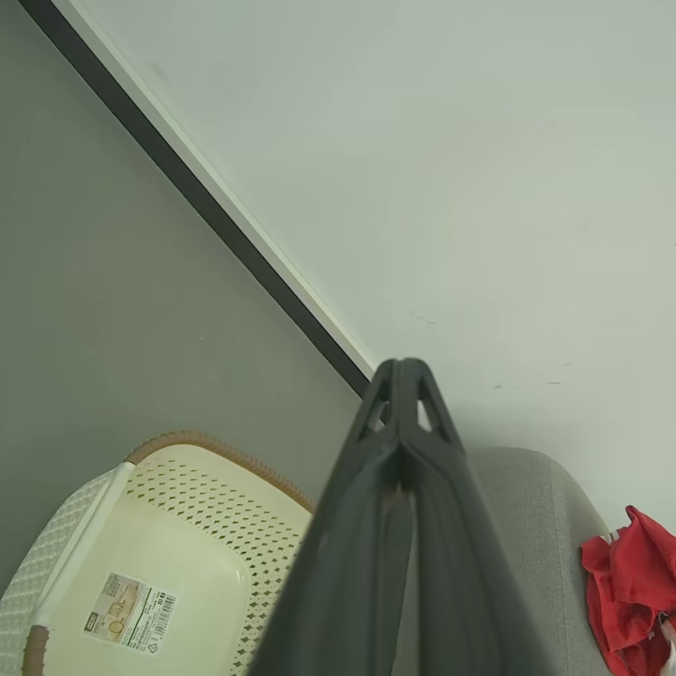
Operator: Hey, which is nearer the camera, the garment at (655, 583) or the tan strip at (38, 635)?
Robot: the tan strip
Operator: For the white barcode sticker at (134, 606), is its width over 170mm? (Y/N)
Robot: N
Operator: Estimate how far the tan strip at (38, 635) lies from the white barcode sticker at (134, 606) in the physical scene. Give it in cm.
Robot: roughly 21.0cm
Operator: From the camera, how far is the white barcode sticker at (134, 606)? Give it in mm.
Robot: roughly 467mm
